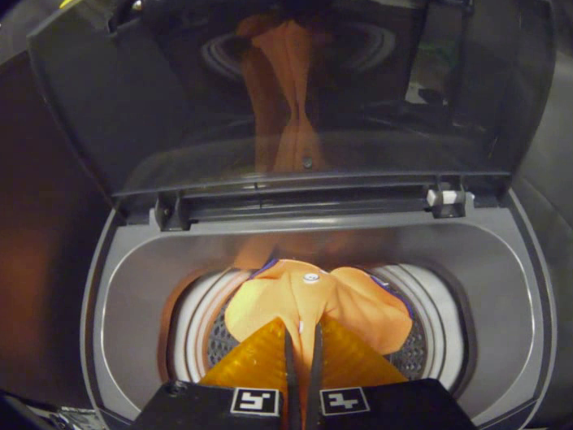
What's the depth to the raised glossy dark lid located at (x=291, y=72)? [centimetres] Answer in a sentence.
Measured from the camera, the raised glossy dark lid located at (x=291, y=72) is 13.7 cm away.
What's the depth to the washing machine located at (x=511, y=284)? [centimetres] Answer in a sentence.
Measured from the camera, the washing machine located at (x=511, y=284) is 13.6 cm away.
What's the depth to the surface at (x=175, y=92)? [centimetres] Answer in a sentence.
Measured from the camera, the surface at (x=175, y=92) is 14.7 cm away.
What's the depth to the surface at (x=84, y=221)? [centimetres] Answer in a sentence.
Measured from the camera, the surface at (x=84, y=221) is 20.3 cm away.
